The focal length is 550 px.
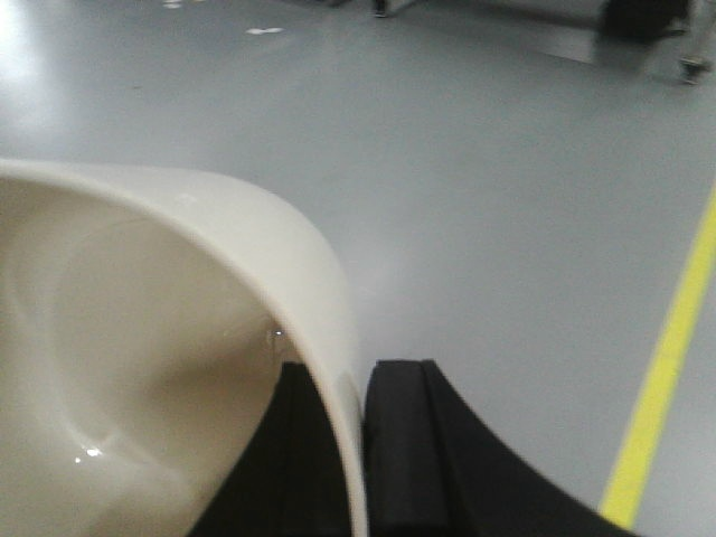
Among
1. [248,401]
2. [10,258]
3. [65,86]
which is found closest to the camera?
[10,258]

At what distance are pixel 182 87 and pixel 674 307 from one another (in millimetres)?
1859

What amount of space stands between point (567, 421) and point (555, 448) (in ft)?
0.236

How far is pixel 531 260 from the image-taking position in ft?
5.012

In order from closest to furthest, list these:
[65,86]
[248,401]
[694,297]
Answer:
[248,401], [694,297], [65,86]

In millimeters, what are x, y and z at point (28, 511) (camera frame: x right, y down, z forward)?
(-96, 75, 161)

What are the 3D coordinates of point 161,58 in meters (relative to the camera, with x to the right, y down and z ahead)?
(-0.853, -0.817, 2.391)

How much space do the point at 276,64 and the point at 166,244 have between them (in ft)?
7.696

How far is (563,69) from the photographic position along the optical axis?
2.263 metres

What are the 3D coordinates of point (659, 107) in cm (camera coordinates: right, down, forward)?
(108.1, -51.8, 205.4)

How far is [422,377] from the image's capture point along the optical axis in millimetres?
109

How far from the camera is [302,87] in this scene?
2.209 m

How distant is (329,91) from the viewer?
218.5 centimetres

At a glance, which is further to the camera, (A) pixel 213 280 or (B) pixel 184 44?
(B) pixel 184 44

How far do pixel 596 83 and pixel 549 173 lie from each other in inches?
25.28

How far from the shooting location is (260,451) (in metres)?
0.086

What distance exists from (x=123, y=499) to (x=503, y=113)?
6.740ft

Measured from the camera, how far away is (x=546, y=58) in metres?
2.333

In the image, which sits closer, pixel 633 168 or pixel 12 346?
pixel 12 346

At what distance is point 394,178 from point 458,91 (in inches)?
23.71

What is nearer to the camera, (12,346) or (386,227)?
(12,346)

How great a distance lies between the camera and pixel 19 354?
0.534 ft

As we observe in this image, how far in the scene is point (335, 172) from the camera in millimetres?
1814
